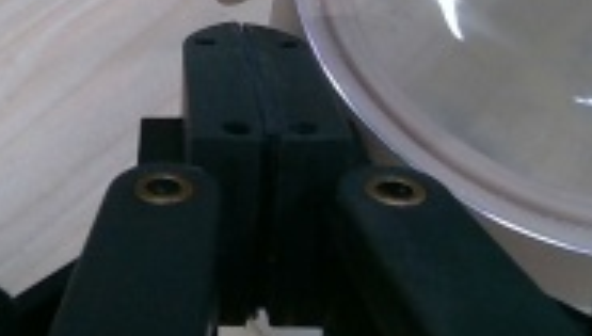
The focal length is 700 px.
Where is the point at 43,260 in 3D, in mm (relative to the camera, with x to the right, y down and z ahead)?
(-61, 23, 165)

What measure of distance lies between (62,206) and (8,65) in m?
0.047

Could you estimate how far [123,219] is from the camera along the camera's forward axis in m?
0.069

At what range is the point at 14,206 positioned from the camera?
0.555 ft

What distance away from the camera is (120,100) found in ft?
0.624

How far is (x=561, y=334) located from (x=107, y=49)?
16.4cm

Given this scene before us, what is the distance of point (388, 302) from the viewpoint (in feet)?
0.217

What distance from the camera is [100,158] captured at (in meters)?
0.181

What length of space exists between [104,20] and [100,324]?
161 mm

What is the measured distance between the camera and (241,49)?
0.104m

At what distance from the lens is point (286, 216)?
0.085 meters

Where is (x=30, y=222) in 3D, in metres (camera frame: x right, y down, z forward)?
(-0.066, 0.014, 0.168)

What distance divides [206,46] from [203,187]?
0.120 ft

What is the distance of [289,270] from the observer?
0.285ft

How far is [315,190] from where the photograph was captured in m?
0.084

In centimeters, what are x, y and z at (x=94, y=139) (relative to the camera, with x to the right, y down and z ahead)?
(-5.4, -0.8, 18.3)
